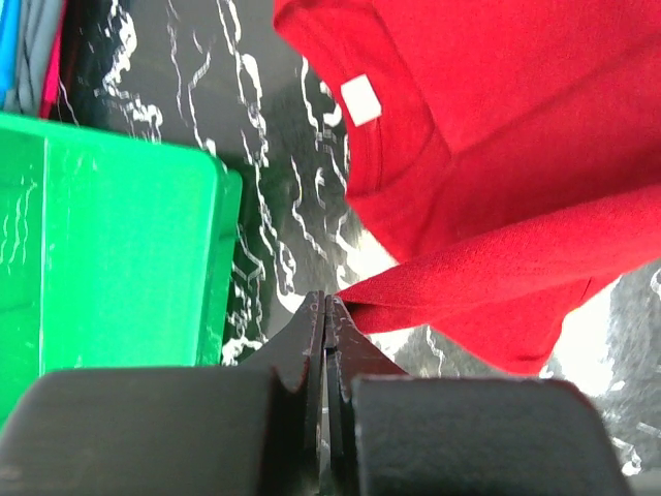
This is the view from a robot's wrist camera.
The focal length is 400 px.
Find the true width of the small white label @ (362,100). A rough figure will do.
2 centimetres
